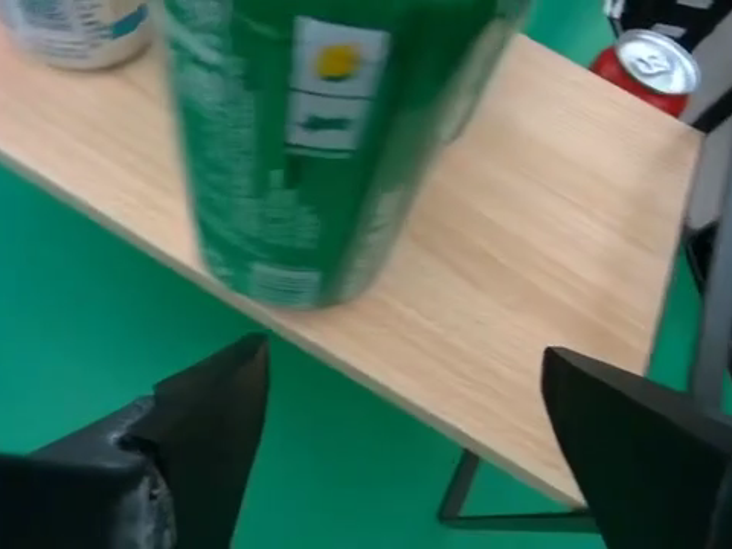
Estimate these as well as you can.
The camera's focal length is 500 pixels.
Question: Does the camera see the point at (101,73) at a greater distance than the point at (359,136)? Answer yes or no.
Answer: yes

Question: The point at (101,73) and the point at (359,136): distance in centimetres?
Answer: 14.6 centimetres

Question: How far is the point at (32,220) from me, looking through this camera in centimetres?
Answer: 30.0 centimetres

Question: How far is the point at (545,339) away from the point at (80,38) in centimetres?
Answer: 19.1 centimetres

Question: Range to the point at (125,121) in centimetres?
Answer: 17.7 centimetres

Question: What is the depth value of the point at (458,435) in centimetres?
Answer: 15.4 centimetres

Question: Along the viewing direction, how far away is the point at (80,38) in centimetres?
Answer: 16.8 centimetres

